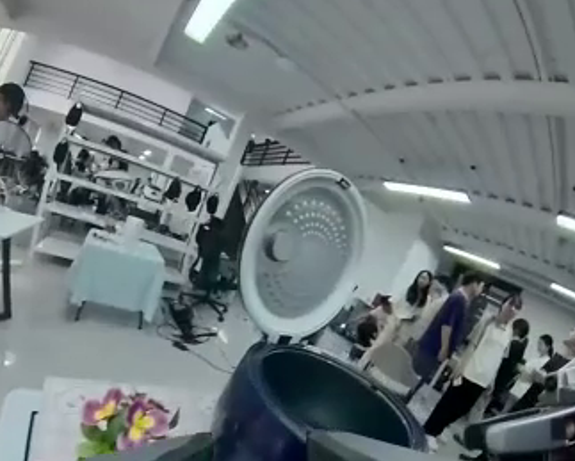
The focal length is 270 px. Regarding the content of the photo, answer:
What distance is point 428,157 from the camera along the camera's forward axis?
3.38 meters

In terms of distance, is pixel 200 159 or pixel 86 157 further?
pixel 200 159

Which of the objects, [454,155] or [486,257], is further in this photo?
[486,257]

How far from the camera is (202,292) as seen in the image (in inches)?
123.86

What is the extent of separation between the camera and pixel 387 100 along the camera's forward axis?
8.474 ft

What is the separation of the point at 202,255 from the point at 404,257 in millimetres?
3306

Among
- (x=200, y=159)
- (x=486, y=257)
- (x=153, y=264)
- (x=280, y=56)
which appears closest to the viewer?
(x=153, y=264)

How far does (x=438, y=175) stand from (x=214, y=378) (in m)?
3.75

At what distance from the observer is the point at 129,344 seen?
169.2 centimetres

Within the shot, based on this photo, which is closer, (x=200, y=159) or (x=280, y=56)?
(x=280, y=56)

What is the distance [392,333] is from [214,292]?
2.11m

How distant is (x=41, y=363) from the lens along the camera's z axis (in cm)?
105.1

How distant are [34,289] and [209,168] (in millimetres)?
2707

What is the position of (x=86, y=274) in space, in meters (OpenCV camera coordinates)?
(-1.464, 0.257, 1.644)

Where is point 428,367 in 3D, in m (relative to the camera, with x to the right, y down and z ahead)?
(1.314, 1.165, 2.111)

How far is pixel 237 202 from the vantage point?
17.850 feet

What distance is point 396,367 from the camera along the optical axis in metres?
2.01

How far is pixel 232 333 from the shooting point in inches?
108.60

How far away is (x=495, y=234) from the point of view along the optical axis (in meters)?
4.06

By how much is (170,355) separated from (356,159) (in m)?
3.86

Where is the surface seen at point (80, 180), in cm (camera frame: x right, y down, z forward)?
(-229.9, -69.2, 263.4)

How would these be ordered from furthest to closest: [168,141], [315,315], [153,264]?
1. [168,141]
2. [153,264]
3. [315,315]

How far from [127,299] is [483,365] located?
3225 millimetres
